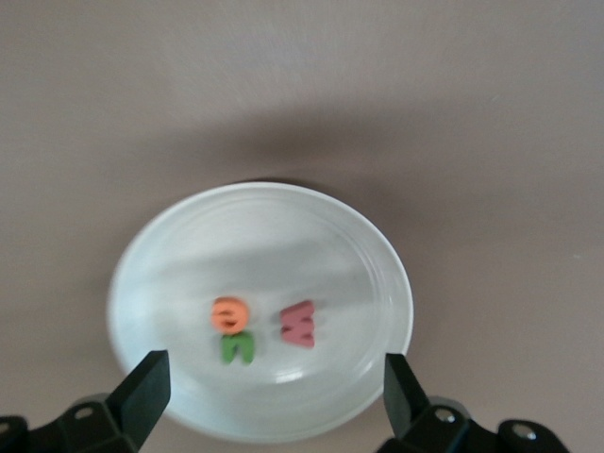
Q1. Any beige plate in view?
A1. yes

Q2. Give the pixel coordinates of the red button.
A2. no red button in this image

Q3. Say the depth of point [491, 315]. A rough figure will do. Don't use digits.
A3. twenty-seven centimetres

